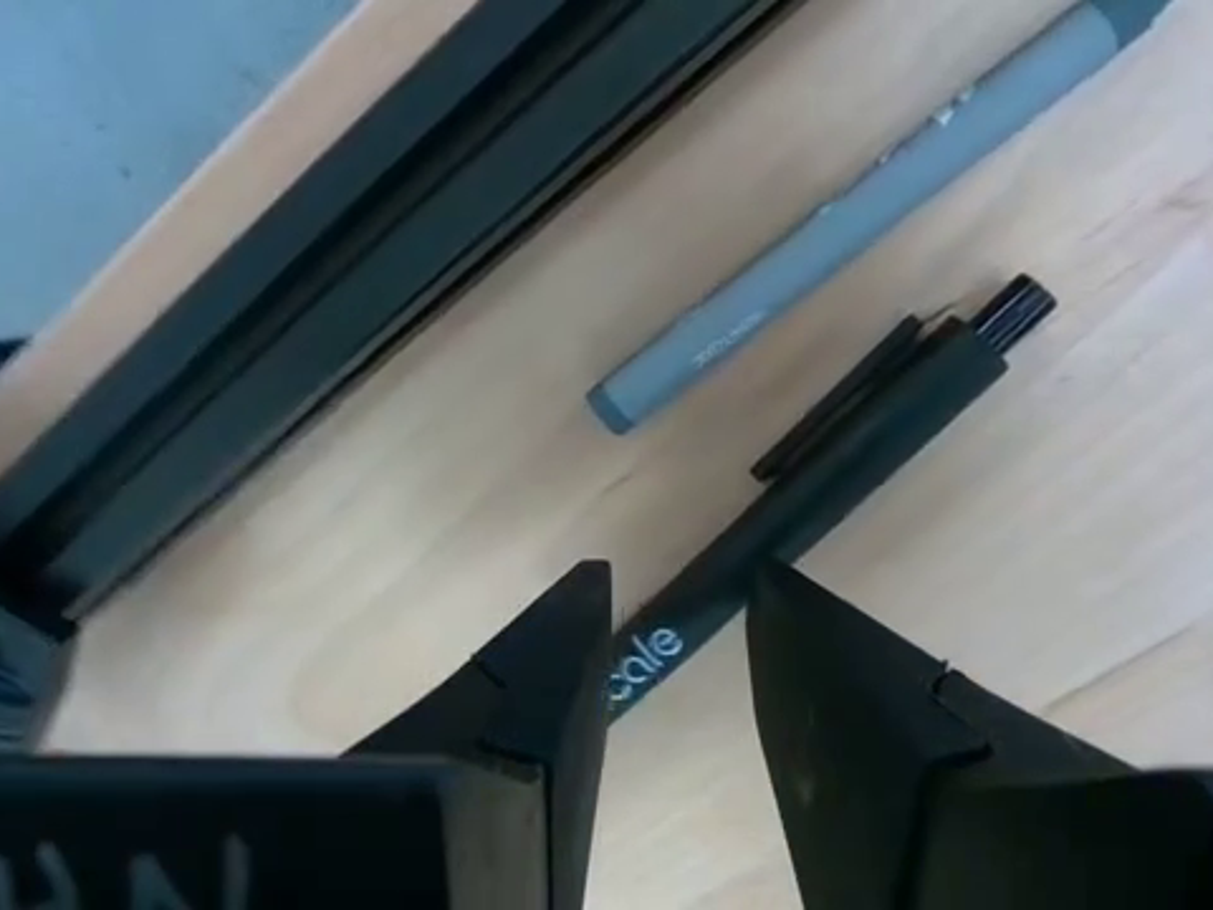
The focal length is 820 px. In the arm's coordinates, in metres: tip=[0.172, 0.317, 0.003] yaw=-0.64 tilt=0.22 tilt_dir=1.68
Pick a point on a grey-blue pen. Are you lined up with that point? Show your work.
Grey-blue pen: at (716, 332)
Spot straight below the gripper: (687, 587)
Gap right in the image ≈ 0.004 m
Gap up in the image ≈ 0.035 m
Image right, in the arm's axes = (cos(yaw), sin(yaw)) = (cos(-0.64), sin(-0.64)) = (0.802, -0.597)
Image up, in the arm's axes = (-sin(yaw), cos(yaw)) = (0.597, 0.802)
Move = gap right × image right + gap up × image up = 0.004 × (0.802, -0.597) + 0.035 × (0.597, 0.802) = (0.024, 0.026) m
New position = tip + move = (0.172, 0.317) + (0.024, 0.026) = (0.196, 0.343) m
Length of the move = √(0.024² + 0.026²) = 0.035 m
Lined up (within 0.02 m)? 0.035 ≥ 0.02, so no
